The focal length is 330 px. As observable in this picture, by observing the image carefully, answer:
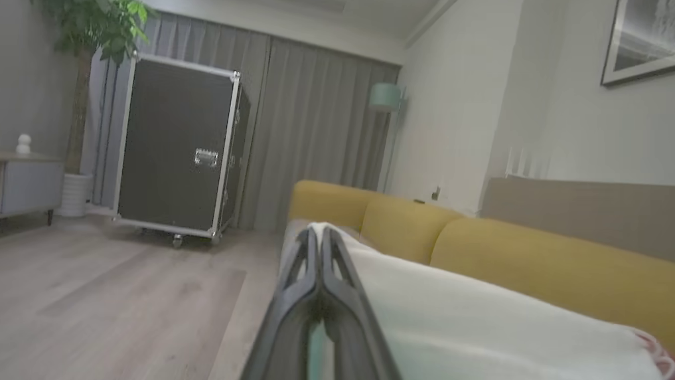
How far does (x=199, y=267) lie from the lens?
1975 mm

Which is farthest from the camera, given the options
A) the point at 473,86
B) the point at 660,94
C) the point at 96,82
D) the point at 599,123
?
the point at 96,82

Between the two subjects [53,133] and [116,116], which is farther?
[116,116]

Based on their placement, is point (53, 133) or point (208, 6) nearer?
point (53, 133)

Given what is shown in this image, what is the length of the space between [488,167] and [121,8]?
2.89m

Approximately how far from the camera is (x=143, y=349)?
1056 mm

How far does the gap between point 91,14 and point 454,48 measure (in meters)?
2.67

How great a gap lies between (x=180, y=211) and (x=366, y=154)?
206.8 centimetres

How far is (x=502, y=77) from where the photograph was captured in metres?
1.82

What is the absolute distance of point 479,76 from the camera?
206.1 cm

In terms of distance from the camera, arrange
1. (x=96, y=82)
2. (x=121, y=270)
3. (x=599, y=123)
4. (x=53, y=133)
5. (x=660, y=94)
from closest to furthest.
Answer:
(x=660, y=94) → (x=599, y=123) → (x=121, y=270) → (x=53, y=133) → (x=96, y=82)

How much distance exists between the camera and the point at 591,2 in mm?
1682

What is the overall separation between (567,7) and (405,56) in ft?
6.21

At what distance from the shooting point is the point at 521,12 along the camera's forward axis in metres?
1.77

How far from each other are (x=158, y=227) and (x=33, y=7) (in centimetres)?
178.5

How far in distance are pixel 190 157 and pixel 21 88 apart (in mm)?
1293

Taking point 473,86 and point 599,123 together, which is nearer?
point 599,123

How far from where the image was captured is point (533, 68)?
1801 mm

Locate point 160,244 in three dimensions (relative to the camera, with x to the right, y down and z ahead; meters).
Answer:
(-1.307, 0.398, 2.289)

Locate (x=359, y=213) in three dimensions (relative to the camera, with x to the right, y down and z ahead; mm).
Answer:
(177, 196, 2692)

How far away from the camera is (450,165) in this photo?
2.16 meters

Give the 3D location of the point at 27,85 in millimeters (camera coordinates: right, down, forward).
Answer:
(-2225, -762, 2162)

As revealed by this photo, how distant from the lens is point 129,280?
61.69 inches
